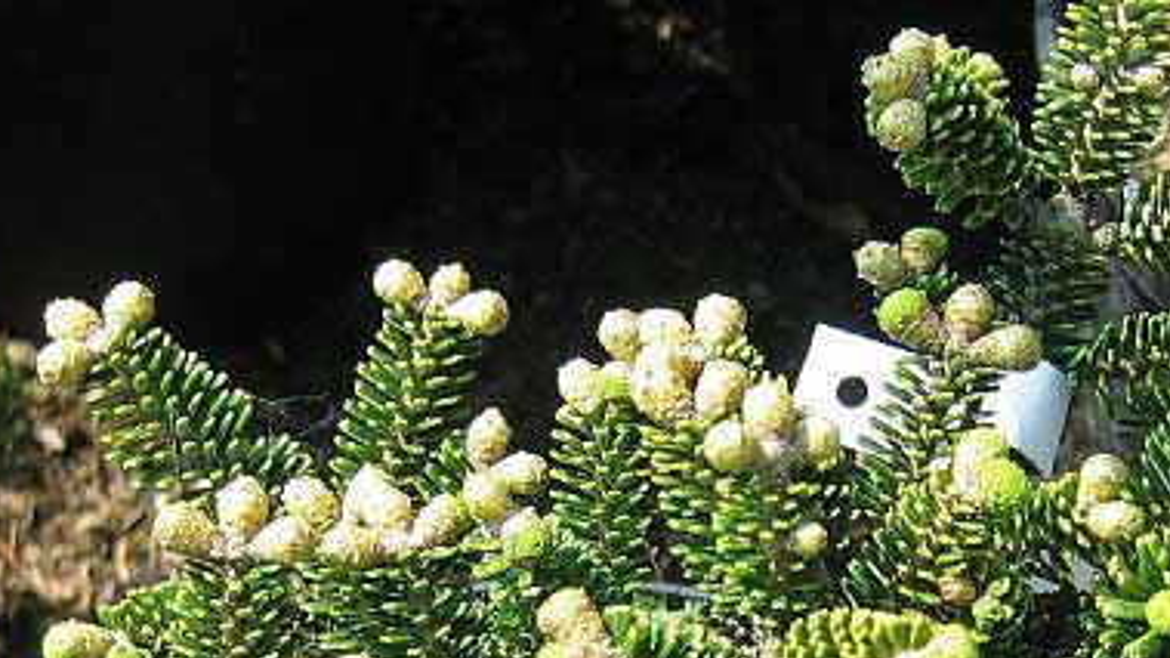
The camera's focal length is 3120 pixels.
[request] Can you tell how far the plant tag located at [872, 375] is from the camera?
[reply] Approximately 40.4 centimeters.
